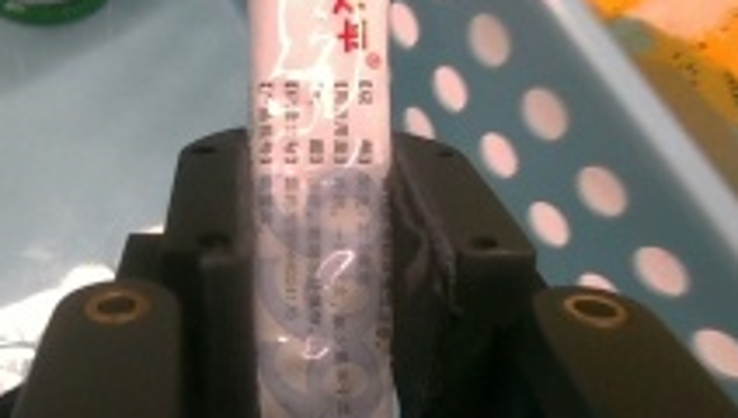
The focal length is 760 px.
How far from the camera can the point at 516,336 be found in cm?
7.6

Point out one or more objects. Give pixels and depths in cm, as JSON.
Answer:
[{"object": "pale blue basket", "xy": [576, 182], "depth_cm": 12.8}, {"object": "white tube", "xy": [318, 113], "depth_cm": 8.5}]

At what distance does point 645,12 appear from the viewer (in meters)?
0.18

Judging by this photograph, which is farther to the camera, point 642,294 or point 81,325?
point 642,294

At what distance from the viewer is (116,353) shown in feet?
0.21

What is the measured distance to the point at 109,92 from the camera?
0.18 metres

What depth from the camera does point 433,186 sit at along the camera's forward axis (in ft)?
0.28

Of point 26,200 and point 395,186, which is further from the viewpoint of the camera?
point 26,200

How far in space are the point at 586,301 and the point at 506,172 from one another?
6.3 cm

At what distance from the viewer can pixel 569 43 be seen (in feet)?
0.38

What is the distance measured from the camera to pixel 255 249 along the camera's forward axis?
83 mm

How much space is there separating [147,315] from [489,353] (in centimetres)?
3.4

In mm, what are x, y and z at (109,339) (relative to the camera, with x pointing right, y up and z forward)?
(-23, -12, 65)

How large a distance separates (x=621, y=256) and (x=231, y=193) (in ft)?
0.23

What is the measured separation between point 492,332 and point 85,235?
0.12m

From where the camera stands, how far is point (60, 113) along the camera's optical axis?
0.18 meters

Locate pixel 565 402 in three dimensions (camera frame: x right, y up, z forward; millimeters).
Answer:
(17, -17, 67)

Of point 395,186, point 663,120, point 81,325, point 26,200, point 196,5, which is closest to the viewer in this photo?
point 81,325
